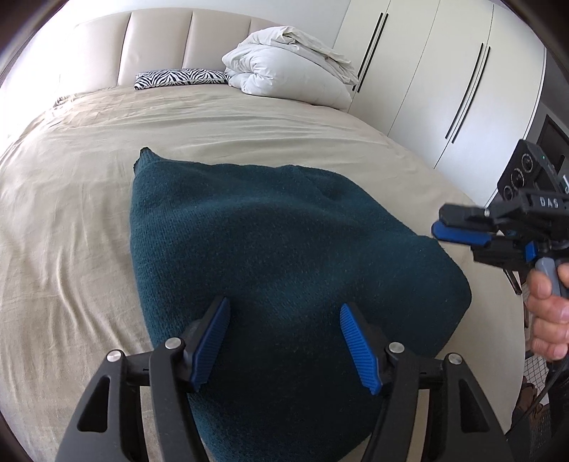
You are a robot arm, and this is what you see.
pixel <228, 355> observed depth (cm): 9.6
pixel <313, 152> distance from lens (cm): 39.1
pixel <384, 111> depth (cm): 143.9
